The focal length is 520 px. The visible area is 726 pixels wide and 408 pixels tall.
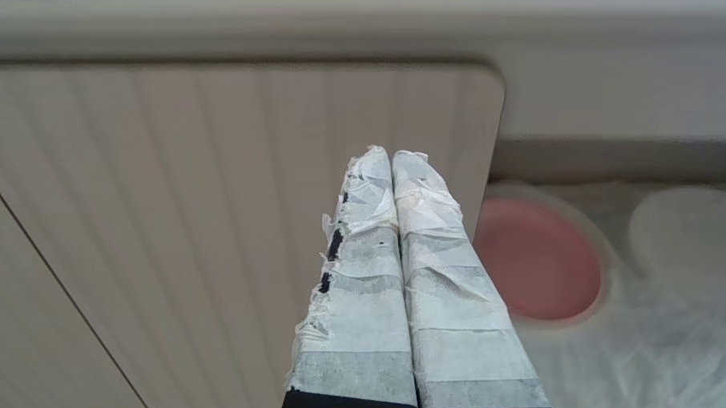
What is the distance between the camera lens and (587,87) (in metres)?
0.348

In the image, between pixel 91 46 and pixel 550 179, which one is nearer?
pixel 91 46

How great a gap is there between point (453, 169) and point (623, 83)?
125 millimetres

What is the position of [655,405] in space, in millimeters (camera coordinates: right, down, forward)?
(372, 257, 674)

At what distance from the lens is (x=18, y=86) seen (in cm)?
34.6

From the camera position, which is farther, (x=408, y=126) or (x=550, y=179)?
(x=550, y=179)

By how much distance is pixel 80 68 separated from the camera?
334mm

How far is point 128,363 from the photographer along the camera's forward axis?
2.056 ft

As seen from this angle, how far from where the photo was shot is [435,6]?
0.299 meters

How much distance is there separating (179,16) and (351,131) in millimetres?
132

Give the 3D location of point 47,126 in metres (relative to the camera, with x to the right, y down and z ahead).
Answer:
(-0.229, -0.057, 0.369)

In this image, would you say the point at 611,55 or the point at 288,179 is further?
the point at 288,179

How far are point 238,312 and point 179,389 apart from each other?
222 millimetres

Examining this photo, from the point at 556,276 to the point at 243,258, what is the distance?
0.419 m

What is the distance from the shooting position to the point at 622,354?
2.077ft

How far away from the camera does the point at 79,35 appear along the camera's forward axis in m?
0.323

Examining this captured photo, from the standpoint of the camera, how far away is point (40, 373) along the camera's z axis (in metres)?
0.663
